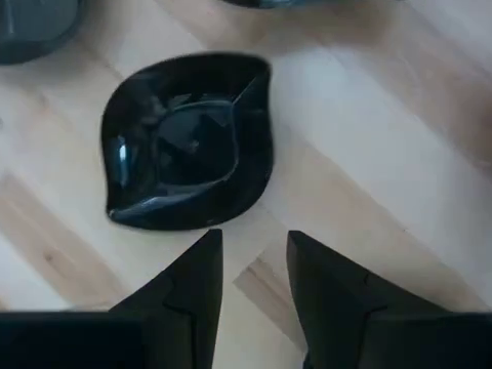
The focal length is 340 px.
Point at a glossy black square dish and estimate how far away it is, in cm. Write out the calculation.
Position in the image: (186, 134)
Edges: (184, 56), (190, 228)
Span in pixels = sqrt((190 - 184)^2 + (228 - 56)^2) = 172 px
Real span ≈ 8.3 cm
Depth = focal length * real span / span in pixels = 340 * 8.3 / 172 = 16.4 cm
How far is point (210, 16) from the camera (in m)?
0.179
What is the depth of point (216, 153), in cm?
16.5
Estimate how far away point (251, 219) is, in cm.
18.6
